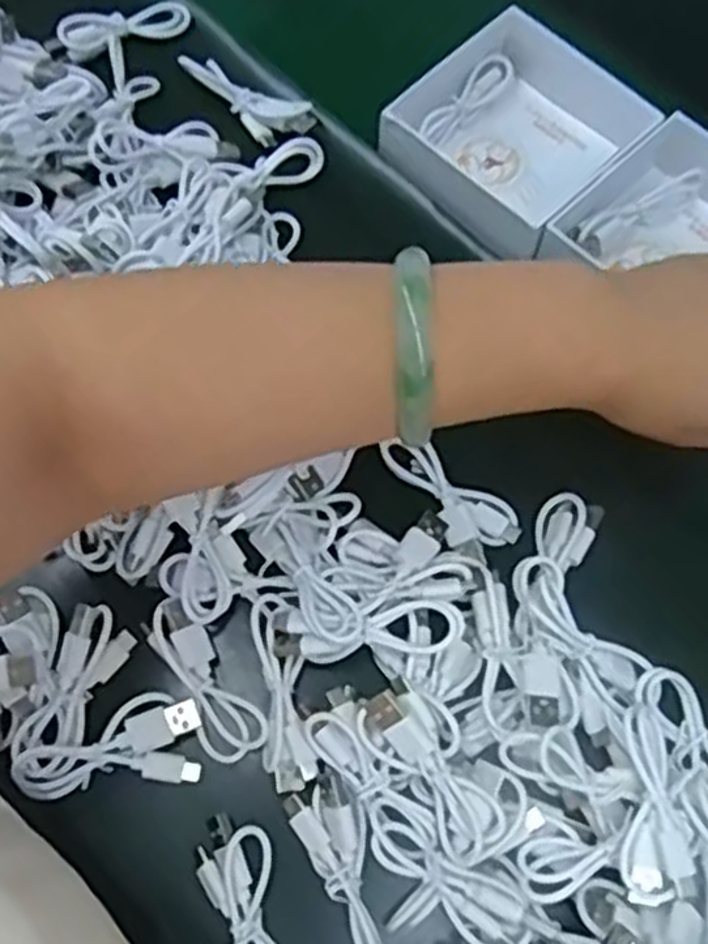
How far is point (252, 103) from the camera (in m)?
0.449
